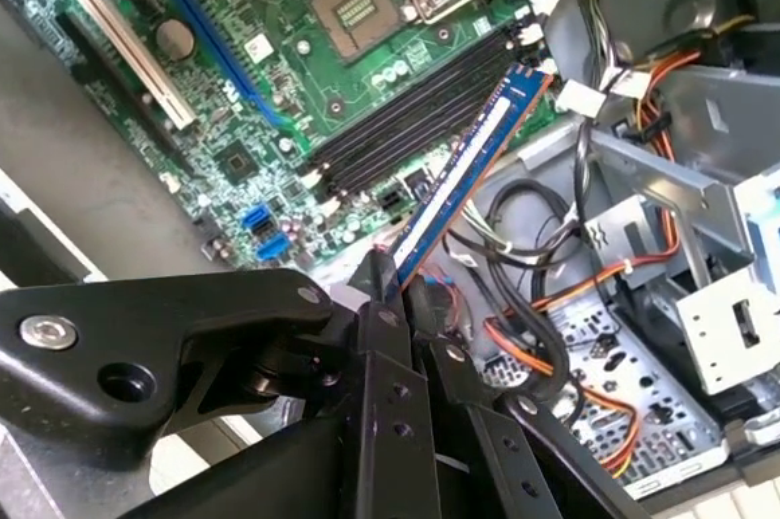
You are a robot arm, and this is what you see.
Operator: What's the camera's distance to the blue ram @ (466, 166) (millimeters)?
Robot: About 144 mm.
